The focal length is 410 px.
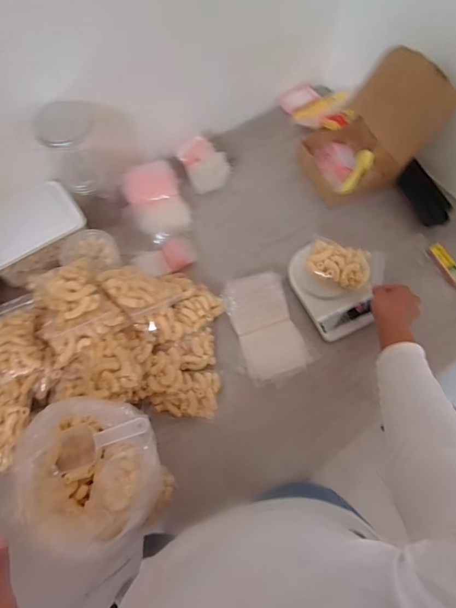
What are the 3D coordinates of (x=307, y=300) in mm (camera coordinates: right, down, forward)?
(147, -6, 756)

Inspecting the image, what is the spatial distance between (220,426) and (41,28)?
28.65 inches

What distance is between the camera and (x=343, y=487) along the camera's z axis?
2.109ft

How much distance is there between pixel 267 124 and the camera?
0.942 meters

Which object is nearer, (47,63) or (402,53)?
(47,63)

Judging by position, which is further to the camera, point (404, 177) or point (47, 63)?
point (404, 177)

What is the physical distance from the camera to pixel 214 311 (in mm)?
731

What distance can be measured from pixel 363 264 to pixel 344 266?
0.114 ft

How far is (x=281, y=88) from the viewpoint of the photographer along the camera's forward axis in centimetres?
93.1

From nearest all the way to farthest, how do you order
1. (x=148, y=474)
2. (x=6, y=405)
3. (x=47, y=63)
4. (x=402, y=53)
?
(x=148, y=474) < (x=6, y=405) < (x=47, y=63) < (x=402, y=53)

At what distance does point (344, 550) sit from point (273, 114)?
2.996 ft

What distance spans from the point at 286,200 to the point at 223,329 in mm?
313

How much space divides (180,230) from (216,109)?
0.301 m

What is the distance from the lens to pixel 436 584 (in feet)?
0.721

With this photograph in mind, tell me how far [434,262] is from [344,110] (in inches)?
15.22

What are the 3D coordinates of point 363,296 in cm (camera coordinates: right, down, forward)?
(24.9, -1.4, 74.8)

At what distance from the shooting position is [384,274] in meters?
0.734

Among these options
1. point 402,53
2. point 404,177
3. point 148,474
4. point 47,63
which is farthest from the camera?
point 404,177

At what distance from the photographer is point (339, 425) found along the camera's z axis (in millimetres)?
673

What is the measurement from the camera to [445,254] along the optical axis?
2.617ft

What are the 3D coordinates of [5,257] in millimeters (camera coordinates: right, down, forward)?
(-398, -83, 726)

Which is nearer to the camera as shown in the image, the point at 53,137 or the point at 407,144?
the point at 53,137

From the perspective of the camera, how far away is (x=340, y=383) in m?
0.696
